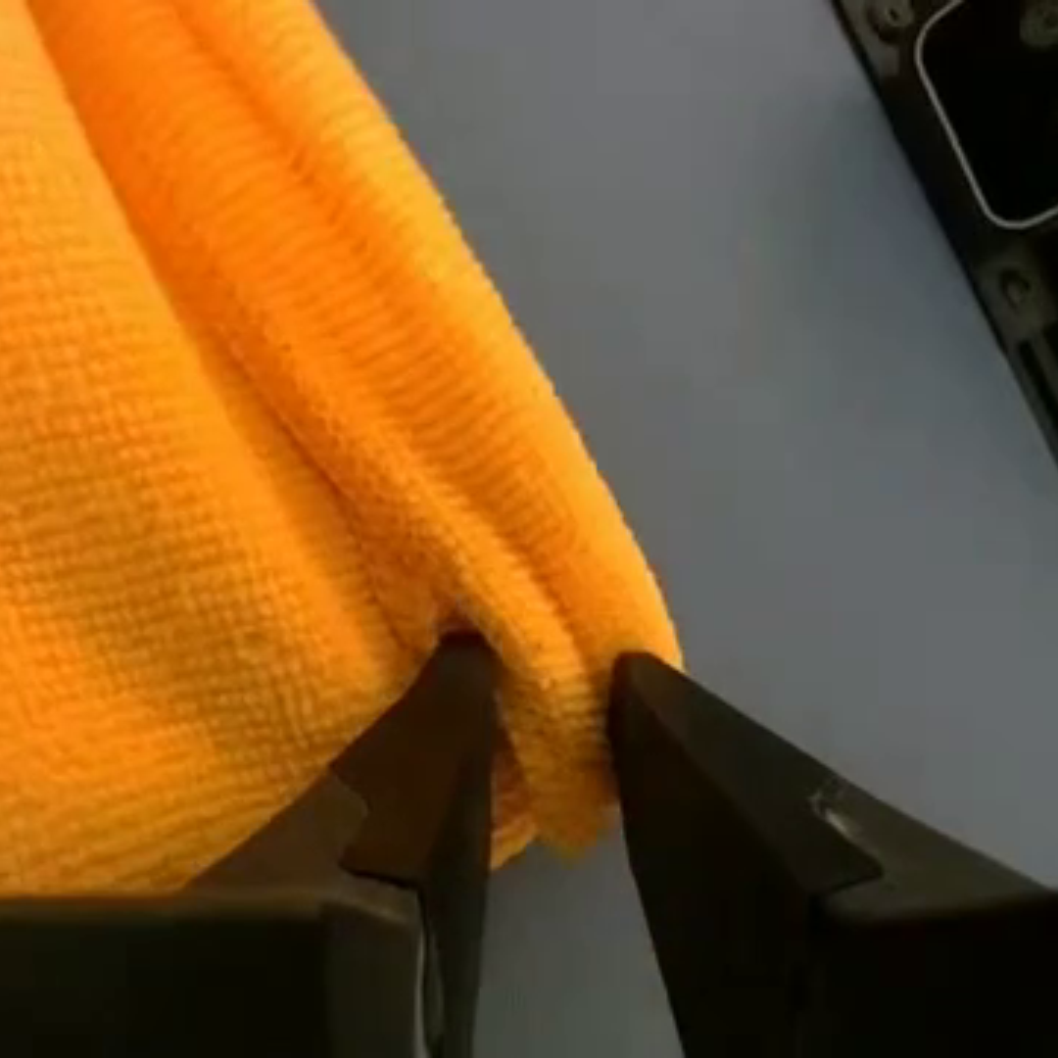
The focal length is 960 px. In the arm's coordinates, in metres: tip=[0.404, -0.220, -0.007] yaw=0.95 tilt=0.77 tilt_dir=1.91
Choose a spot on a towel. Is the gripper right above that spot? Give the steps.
Towel: at (48, 442)
Spot straight below the gripper: (551, 702)
Offset right in the picture: about -0.055 m
Offset up in the picture: about 0.027 m
Picture right, in the arm's axes = (cos(yaw), sin(yaw)) = (cos(0.95), sin(0.95)) = (0.582, 0.813)
Picture up, in the arm's axes = (-sin(yaw), cos(yaw)) = (-0.813, 0.582)
Move = offset right * picture right + offset up * picture up = -0.055 * (0.582, 0.813) + 0.027 * (-0.813, 0.582) = (-0.054, -0.029) m
Goal = tip + move = (0.404, -0.220) + (-0.054, -0.029) = (0.350, -0.249) m
Distance to move = sqrt((-0.054)^2 + (-0.029)^2) = 0.061 m
Lined up (within 0.02 m)? 0.061 >= 0.02, so no
